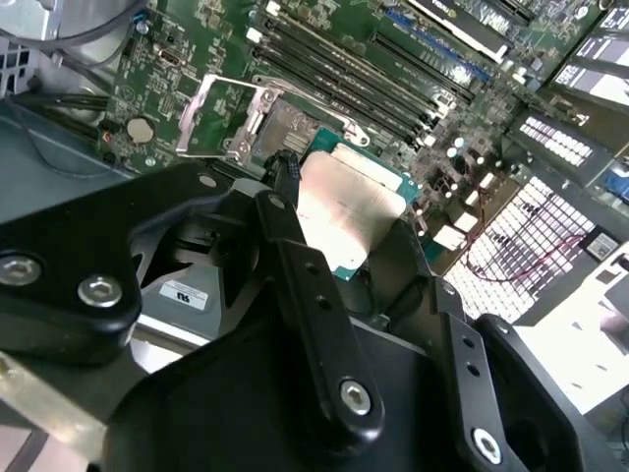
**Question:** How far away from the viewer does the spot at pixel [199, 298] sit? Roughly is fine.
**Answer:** approx. 26 cm

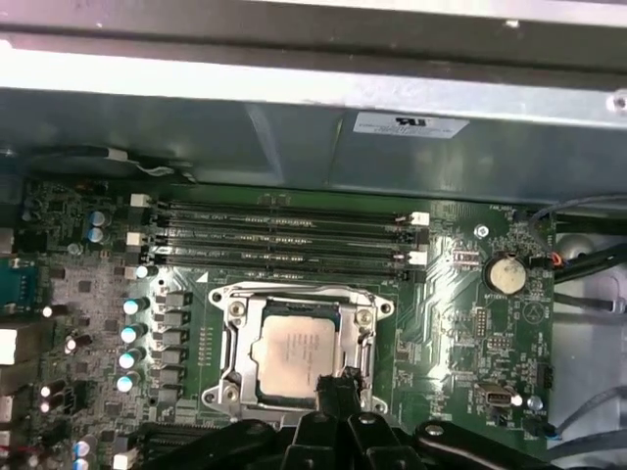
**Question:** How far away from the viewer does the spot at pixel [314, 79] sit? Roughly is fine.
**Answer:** approx. 7 cm

